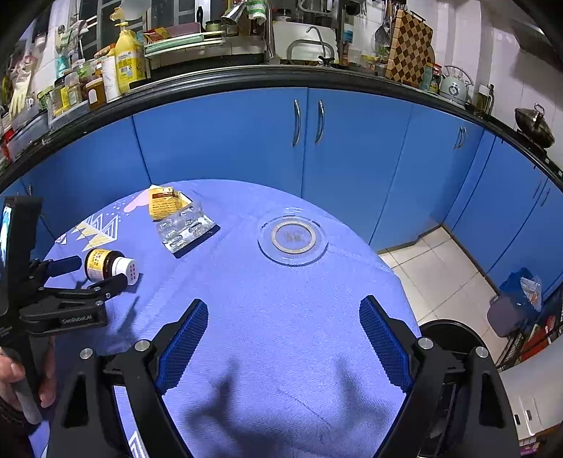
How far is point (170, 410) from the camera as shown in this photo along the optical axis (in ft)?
0.400

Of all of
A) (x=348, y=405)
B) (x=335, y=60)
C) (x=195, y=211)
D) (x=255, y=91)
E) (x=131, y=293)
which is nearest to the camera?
(x=348, y=405)

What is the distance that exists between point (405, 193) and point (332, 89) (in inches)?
21.78

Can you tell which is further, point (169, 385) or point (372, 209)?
point (372, 209)

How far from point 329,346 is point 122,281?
0.212 metres

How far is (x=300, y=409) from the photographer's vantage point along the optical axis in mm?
134

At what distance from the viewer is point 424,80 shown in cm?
92.4

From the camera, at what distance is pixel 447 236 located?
1.147 metres

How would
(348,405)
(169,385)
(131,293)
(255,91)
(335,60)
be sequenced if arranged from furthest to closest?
(335,60), (255,91), (131,293), (348,405), (169,385)

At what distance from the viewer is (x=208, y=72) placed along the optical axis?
1.181 ft

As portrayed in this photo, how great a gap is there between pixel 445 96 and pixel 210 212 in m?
1.474

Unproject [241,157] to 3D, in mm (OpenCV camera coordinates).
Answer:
(-90, -161, 475)

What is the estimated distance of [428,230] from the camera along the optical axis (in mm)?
1097

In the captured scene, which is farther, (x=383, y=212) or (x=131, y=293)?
(x=383, y=212)

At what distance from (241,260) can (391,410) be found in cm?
22.5

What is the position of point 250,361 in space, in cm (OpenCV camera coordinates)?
(-2.7, 11.5, 16.6)

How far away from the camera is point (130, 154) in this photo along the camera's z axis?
36.5 centimetres

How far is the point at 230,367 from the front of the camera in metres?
0.160

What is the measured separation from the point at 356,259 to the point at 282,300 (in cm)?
10.3

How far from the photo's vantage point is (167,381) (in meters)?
0.059

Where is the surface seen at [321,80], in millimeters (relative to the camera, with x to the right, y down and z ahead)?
(87, -334, 407)

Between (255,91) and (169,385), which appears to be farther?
(255,91)

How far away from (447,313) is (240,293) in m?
1.046
